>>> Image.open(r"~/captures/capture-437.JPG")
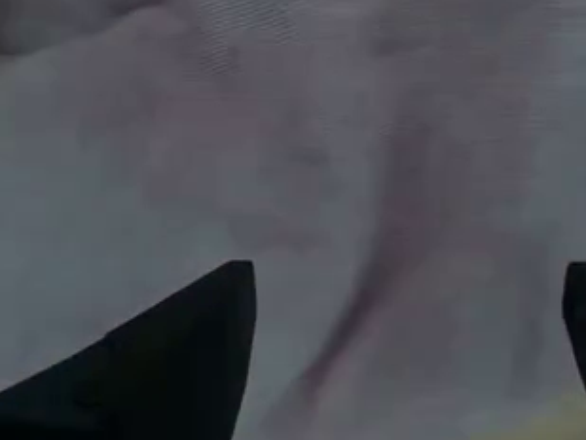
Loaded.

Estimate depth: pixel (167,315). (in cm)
8.3 cm

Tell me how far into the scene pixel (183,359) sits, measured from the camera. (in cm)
7.4 cm

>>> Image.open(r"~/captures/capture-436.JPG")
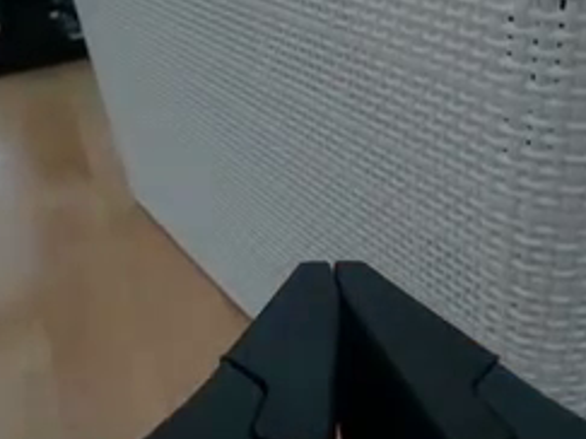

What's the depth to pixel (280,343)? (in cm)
7.9 cm

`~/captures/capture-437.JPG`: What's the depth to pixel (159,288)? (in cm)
16.2 cm

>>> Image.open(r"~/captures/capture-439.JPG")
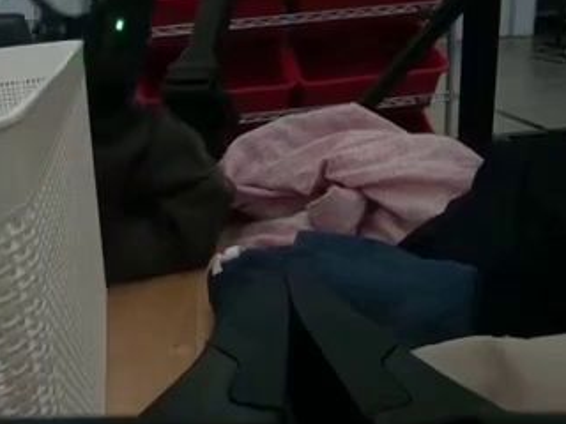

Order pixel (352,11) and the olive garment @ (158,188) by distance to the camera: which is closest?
the olive garment @ (158,188)

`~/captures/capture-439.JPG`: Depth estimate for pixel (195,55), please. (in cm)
71.1 cm

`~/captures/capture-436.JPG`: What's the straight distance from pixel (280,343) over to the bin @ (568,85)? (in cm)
10.0 cm

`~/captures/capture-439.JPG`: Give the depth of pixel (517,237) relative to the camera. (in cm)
38.6 cm

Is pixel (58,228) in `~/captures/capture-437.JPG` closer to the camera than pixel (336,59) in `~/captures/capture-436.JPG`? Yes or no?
yes

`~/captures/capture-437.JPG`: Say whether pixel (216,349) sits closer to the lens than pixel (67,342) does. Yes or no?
yes

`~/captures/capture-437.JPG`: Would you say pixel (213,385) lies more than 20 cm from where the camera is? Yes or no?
no

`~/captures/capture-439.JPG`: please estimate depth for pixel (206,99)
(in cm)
70.1 cm

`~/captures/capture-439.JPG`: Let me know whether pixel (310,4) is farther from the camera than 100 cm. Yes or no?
yes

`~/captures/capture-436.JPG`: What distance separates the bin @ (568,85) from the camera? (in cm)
15.3 cm

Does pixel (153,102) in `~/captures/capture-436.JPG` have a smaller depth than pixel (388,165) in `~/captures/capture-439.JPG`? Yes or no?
yes

